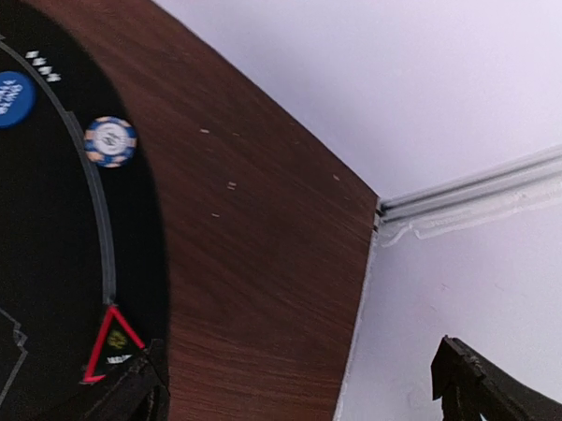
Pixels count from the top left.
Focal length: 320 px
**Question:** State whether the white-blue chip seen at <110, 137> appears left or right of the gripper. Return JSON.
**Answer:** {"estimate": "left"}

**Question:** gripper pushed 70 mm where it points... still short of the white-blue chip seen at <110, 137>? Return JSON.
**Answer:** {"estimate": true}

